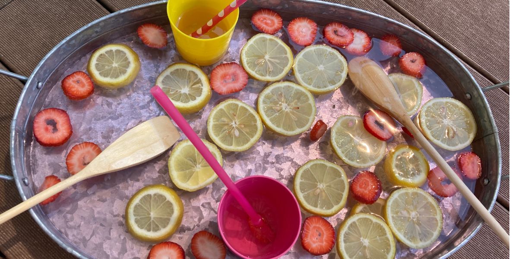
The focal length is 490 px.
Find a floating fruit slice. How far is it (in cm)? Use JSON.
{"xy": [414, 217], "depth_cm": 48.9}
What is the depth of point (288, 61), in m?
0.52
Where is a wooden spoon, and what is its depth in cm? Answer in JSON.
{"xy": [395, 108], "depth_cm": 50.2}
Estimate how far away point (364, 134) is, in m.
0.51
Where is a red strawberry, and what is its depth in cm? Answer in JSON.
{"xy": [52, 127], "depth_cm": 47.9}
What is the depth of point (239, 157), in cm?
50.1
